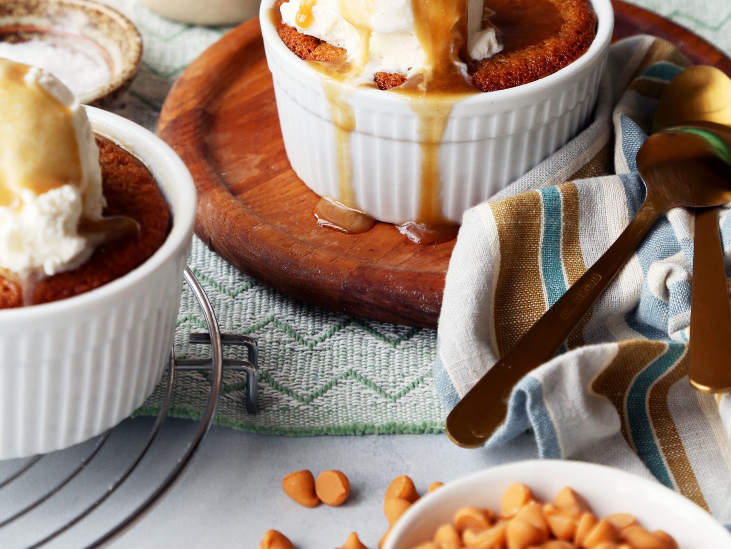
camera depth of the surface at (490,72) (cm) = 49.3
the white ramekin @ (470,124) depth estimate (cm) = 48.9
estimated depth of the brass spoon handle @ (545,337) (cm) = 45.0
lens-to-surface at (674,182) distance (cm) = 49.3
